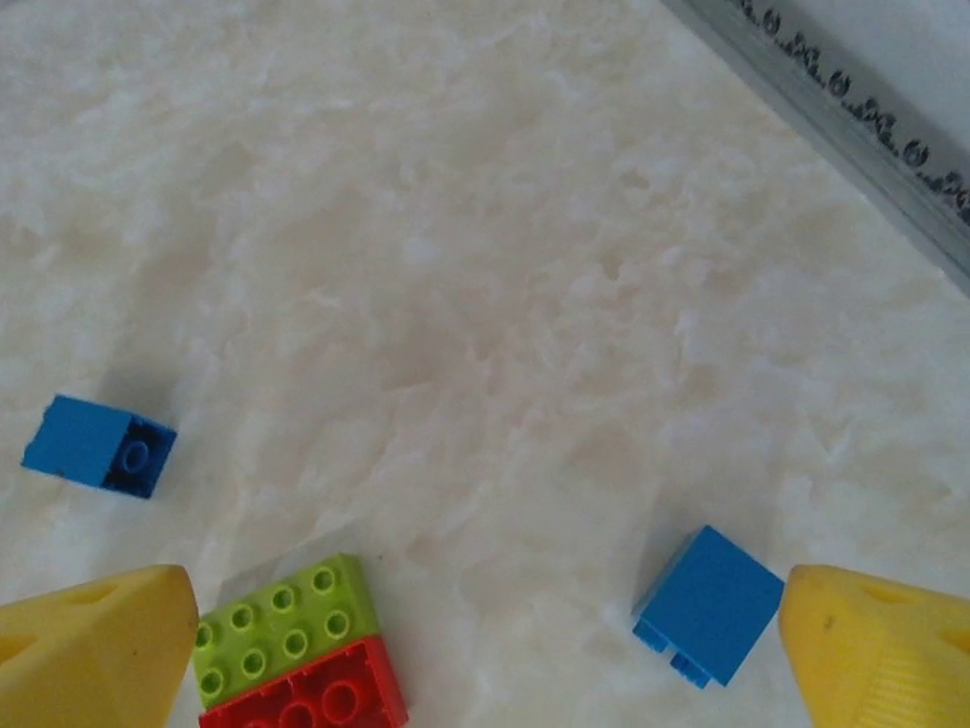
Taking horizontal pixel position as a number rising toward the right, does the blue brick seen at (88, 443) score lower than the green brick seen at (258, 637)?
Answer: yes
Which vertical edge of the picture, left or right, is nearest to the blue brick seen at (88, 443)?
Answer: left
